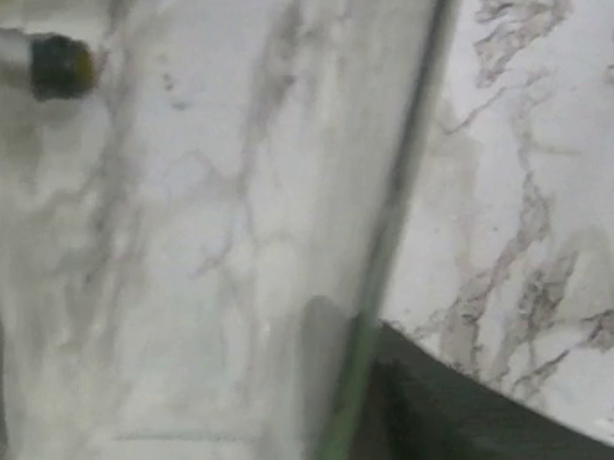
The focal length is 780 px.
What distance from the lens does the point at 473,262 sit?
0.337 m

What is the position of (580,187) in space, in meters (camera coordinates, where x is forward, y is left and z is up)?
(0.355, -0.116, 0.019)

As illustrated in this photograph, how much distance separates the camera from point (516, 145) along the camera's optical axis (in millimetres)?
366

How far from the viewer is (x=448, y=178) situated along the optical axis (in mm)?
357

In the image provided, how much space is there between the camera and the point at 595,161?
0.361m

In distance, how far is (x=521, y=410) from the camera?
9.7 cm

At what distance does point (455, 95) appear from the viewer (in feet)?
1.247

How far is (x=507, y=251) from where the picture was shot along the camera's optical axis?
1.113ft

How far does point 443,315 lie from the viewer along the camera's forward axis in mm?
325

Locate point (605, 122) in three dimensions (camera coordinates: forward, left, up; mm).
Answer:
(371, -132, 49)

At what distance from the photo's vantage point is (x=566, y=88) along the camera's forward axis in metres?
0.380
